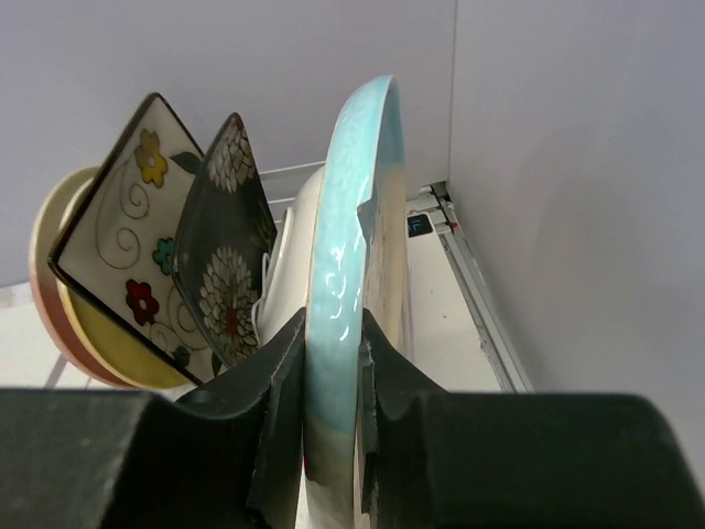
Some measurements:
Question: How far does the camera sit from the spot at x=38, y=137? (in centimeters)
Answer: 43.5 cm

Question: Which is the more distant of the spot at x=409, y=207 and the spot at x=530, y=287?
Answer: The spot at x=409, y=207

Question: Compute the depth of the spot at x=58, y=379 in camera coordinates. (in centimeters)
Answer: 47.2 cm

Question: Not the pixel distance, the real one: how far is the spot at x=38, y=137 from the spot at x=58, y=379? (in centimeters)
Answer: 25.9 cm

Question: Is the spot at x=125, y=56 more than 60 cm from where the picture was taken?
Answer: No

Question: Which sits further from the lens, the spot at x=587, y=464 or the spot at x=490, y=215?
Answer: The spot at x=490, y=215

